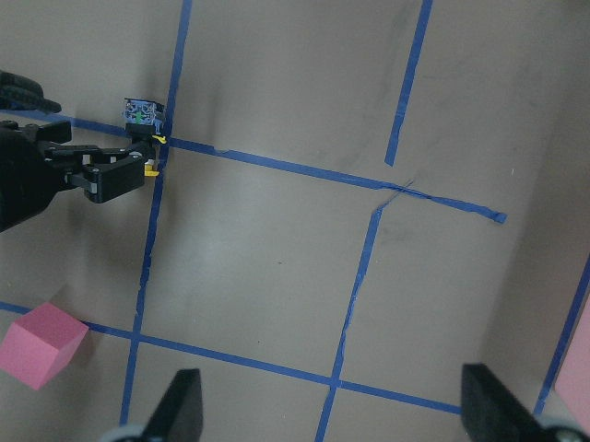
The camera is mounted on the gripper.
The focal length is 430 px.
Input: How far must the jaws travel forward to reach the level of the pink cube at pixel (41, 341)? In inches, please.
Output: 11.4 in
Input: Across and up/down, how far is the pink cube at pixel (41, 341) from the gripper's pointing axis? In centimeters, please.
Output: left 29.1 cm and down 10.2 cm
